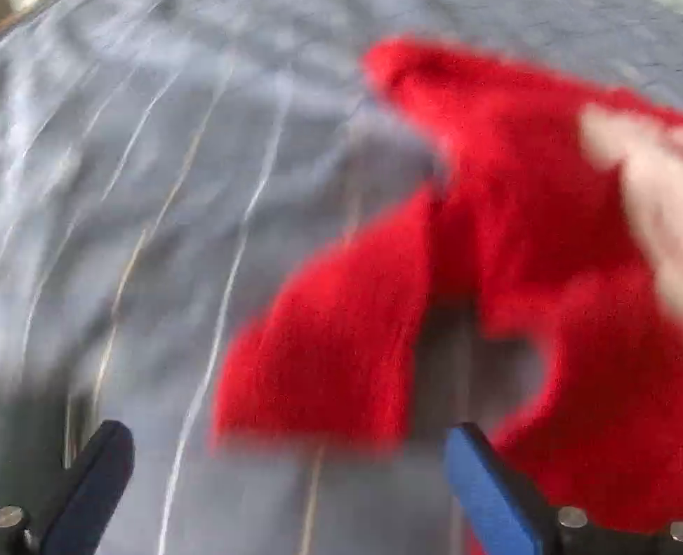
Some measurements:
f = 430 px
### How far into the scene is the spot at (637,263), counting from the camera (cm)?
approx. 18.1 cm

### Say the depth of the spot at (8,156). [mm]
approx. 268 mm

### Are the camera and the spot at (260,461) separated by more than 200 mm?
no

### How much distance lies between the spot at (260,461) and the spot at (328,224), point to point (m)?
approx. 0.113 m

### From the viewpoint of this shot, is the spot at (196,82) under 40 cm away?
yes

